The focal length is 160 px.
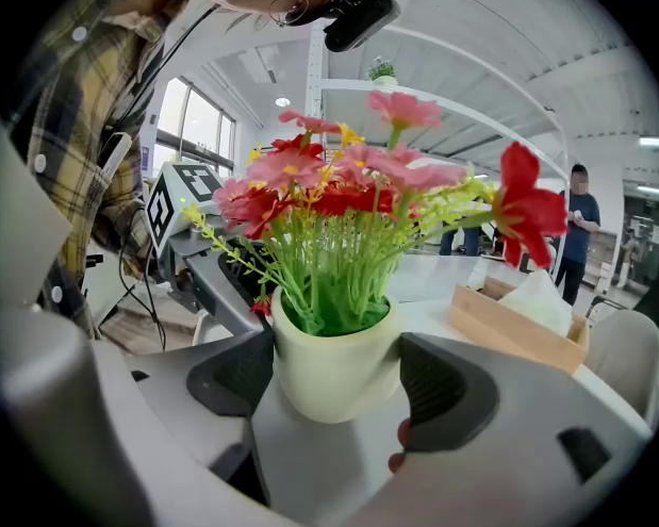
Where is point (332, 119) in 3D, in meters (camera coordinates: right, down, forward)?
(0.012, -0.699, 0.623)

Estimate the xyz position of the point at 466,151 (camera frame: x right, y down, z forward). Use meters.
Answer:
(0.940, -0.762, 0.753)

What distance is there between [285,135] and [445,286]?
25.239 feet

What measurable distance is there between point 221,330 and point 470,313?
1.435ft

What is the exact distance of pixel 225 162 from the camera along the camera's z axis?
15.383 ft

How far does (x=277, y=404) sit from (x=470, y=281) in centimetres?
103.6

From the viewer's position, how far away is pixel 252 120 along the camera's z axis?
16.329ft

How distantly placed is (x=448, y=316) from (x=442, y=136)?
3.450ft

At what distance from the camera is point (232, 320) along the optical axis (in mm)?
106

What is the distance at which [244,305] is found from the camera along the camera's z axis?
11.2 centimetres

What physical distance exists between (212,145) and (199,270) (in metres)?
6.610

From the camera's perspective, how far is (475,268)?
0.906m

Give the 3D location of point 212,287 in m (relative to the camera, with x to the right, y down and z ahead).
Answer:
(-0.090, 0.019, 0.108)

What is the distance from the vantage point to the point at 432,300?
353 millimetres

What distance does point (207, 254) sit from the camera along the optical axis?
0.415ft

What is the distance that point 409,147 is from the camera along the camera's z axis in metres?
0.920

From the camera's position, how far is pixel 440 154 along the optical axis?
94.0cm

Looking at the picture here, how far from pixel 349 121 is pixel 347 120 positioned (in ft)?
0.050
